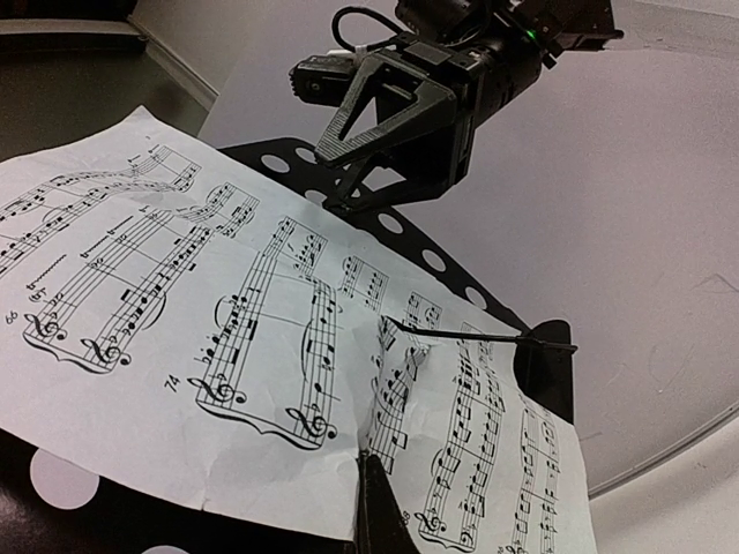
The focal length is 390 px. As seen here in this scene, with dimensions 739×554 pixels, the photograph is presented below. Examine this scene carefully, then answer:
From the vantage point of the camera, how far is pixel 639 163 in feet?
1.325

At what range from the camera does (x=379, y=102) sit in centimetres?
22.9

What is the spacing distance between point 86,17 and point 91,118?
2.284 feet

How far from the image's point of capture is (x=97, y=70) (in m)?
1.067

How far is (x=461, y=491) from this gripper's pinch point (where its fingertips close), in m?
0.040

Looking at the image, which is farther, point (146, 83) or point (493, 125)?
point (146, 83)

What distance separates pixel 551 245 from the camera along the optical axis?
19.32 inches

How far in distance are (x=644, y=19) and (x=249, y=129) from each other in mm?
559

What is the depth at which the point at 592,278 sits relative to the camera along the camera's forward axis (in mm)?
480

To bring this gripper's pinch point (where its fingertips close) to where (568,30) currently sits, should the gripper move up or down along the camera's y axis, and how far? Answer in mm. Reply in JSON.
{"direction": "up", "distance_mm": 228}

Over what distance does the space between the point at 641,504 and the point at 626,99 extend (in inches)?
23.48

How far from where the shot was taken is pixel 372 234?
0.848ft

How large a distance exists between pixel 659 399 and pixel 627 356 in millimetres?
110

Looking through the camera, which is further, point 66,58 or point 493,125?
point 66,58

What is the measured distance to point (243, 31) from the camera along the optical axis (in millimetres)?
1042

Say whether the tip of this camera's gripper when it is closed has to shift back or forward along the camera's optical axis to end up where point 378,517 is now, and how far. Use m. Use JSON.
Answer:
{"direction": "back", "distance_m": 0.028}

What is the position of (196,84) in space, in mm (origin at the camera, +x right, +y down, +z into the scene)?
(-566, -652, 1198)

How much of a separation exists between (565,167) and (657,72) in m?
0.186

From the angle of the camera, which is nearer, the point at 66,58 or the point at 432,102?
the point at 432,102

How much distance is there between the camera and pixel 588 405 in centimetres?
53.7

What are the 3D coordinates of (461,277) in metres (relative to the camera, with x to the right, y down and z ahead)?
(0.077, 0.005, 0.287)

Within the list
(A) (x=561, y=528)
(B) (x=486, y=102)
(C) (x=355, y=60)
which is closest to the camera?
(A) (x=561, y=528)

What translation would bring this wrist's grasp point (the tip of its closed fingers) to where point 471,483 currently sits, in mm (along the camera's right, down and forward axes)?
(37, 17, 19)

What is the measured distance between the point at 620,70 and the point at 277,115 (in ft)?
1.614

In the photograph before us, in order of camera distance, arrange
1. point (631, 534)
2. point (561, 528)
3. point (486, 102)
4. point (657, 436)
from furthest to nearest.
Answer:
point (657, 436) → point (631, 534) → point (486, 102) → point (561, 528)

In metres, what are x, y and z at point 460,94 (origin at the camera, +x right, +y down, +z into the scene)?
(0.057, -0.098, 0.200)

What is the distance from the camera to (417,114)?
19.3 cm
